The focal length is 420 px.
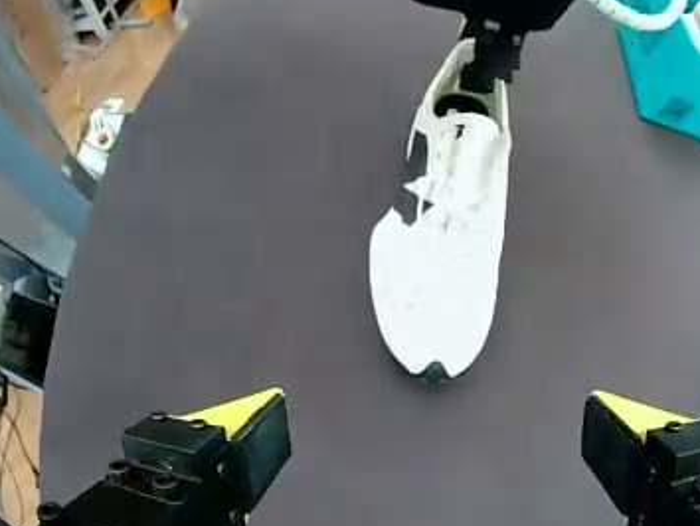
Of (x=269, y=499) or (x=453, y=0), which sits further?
(x=269, y=499)

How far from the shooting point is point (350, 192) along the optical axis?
0.402m

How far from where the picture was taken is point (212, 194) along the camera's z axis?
40.9 centimetres

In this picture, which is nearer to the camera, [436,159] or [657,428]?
[657,428]

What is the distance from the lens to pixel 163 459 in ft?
0.240

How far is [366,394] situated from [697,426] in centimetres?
29.6

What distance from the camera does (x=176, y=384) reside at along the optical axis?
13.76 inches

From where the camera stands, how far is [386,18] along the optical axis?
0.488m

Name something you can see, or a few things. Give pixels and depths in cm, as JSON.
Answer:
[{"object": "shoe", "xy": [439, 238], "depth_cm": 31.0}]

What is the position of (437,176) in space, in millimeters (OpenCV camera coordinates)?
(67, -67, 312)

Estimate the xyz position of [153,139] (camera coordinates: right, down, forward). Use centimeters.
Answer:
(-23.8, -13.9, 43.8)

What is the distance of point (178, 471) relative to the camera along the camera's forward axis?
0.072 meters

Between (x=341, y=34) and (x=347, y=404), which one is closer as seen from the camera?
(x=347, y=404)

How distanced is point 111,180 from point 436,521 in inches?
18.89

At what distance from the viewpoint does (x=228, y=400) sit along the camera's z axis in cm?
34.4

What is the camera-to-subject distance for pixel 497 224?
1.036 ft

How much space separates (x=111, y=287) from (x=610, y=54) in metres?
0.708

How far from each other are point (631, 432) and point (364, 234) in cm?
32.5
